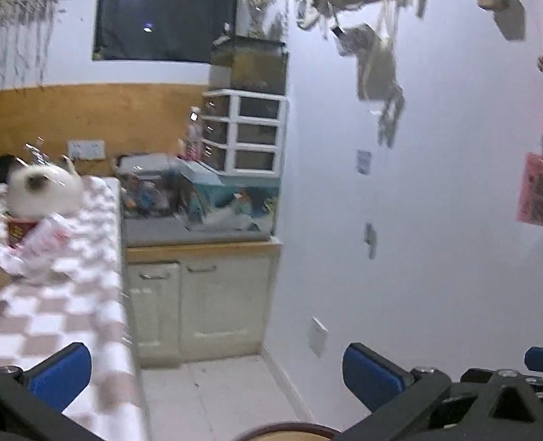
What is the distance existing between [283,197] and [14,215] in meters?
0.922

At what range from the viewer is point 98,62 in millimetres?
1512

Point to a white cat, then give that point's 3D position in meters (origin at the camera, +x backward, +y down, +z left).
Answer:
(42, 189), at (-0.651, -0.070, 0.445)

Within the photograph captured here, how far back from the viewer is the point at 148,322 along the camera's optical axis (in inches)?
50.54

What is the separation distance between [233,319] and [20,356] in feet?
3.934

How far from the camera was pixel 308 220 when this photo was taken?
47.71 inches

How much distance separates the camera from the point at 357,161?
959 mm

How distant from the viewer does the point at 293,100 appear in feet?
4.201

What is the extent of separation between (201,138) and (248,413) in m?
1.040

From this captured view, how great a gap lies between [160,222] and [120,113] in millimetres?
615

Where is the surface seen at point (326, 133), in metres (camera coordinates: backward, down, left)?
(-1.092, -0.255, -0.165)

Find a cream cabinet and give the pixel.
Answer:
(203, 299)

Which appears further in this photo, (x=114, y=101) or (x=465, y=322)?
(x=114, y=101)

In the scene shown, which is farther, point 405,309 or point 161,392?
point 161,392

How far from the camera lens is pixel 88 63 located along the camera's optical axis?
58.76 inches

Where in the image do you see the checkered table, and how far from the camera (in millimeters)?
[54, 319], 341 millimeters

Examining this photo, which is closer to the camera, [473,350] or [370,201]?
[473,350]

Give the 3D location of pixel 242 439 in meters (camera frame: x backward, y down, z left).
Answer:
(-0.505, 0.328, 0.036)

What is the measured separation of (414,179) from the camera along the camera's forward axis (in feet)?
2.538

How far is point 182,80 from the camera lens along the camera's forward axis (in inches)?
66.68

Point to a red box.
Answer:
(16, 233)
